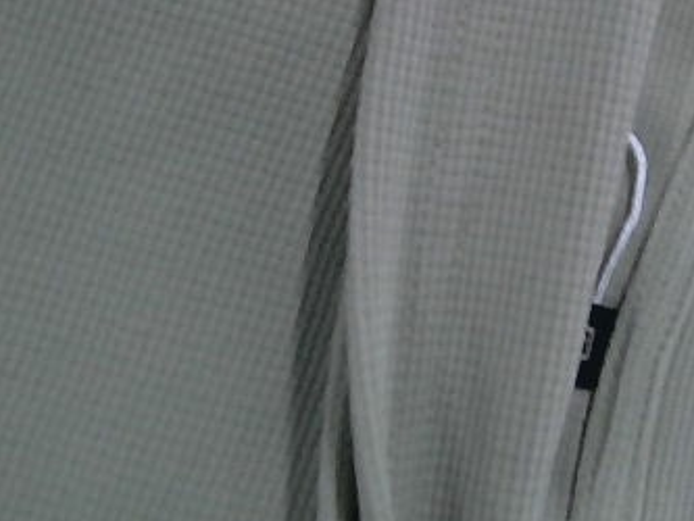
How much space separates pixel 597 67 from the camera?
0.154 m

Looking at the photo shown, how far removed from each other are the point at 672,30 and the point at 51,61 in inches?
4.03

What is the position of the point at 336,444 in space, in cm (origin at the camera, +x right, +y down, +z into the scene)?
(-0.1, 2.9, 15.8)

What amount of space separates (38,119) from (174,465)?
0.192ft

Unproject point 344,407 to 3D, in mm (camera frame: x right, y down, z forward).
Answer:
(0, 23, 157)

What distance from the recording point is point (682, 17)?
159mm

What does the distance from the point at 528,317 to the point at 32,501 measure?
0.082 m

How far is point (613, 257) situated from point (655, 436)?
1.23 inches

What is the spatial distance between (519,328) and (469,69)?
4.3 centimetres

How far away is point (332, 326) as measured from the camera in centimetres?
16.0

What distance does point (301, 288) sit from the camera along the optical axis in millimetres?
159

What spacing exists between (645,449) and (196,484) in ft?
0.243

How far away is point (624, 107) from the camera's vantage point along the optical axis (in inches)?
6.01

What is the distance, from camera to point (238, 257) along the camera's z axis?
159 mm

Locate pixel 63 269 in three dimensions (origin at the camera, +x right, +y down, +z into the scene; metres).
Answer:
(-0.044, 0.001, 0.159)

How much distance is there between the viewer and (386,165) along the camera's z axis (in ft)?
0.513

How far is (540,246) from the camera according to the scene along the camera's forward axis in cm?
15.5

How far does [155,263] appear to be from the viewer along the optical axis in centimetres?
15.9
